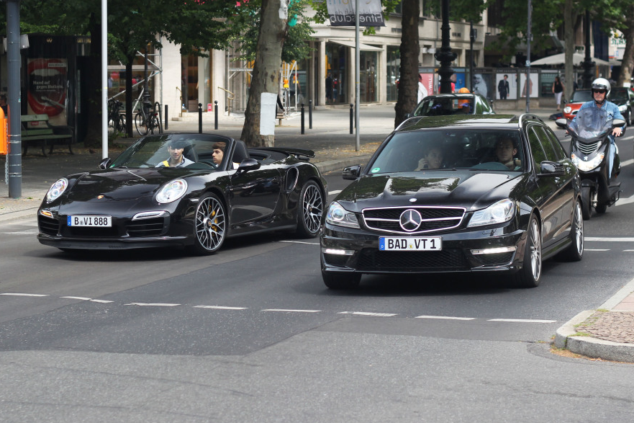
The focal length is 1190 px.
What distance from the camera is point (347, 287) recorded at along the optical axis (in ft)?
33.8

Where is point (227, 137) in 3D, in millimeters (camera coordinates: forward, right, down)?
(13664, -1037, -846)

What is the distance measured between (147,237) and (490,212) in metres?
3.97

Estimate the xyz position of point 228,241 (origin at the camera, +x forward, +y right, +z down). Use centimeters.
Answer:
(1421, -106, 35)

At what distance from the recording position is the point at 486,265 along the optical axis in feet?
31.6

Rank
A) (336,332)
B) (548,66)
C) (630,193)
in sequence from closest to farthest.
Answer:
(336,332) → (630,193) → (548,66)

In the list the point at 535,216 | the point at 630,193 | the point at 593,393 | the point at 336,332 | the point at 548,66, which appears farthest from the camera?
the point at 548,66

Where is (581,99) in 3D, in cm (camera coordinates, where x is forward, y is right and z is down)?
(4241, 934, -398)

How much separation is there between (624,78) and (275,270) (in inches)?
2155

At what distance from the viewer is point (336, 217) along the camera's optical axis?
9956 mm

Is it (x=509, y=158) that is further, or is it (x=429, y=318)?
(x=509, y=158)

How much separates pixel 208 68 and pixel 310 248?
43787 mm

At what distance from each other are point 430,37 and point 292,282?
6606 cm

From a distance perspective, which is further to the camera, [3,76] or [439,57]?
[439,57]

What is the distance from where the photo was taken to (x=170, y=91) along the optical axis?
5249 centimetres

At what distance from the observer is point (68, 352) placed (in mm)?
7560

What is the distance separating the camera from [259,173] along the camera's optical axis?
532 inches

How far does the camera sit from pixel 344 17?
30345 mm

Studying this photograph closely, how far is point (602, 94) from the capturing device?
16.3 metres

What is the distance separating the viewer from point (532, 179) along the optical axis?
1062cm

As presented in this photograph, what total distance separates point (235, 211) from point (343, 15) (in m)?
18.0

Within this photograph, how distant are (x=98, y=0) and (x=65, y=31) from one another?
19.9 feet

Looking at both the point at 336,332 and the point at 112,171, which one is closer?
the point at 336,332
